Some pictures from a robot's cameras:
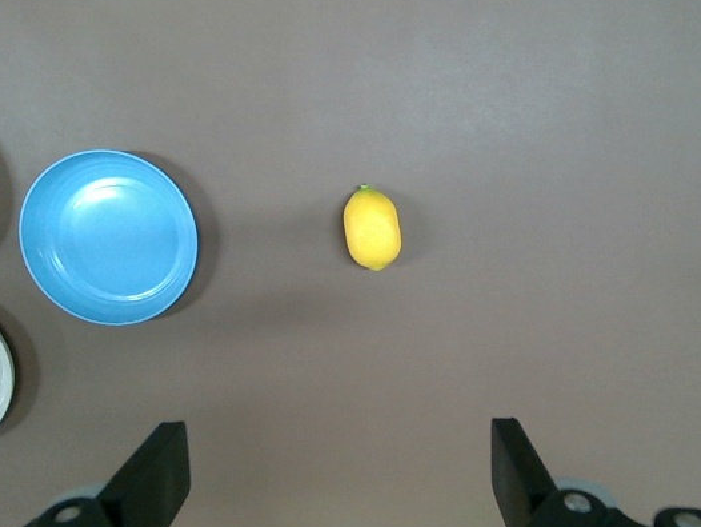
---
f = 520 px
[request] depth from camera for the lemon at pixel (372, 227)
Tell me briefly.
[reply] 0.537 m, roughly.
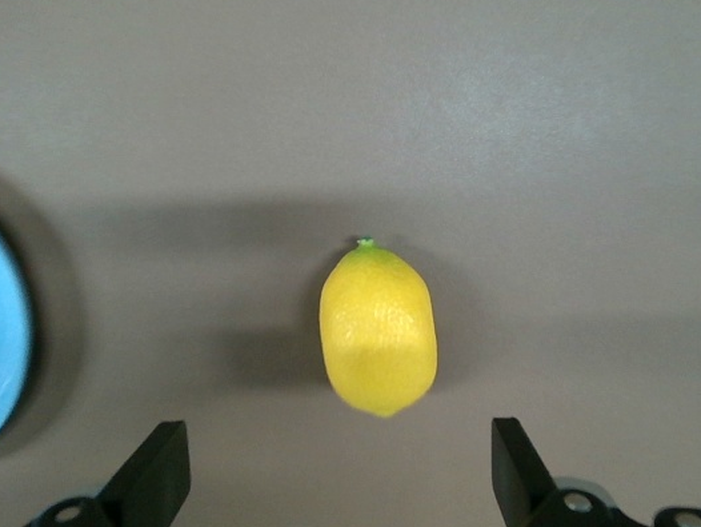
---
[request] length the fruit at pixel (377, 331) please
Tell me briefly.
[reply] 0.096 m end to end.
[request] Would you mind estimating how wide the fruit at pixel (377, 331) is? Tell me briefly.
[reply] Something like 0.058 m.
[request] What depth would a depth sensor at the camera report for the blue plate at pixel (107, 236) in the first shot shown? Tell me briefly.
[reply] I'd say 0.591 m.
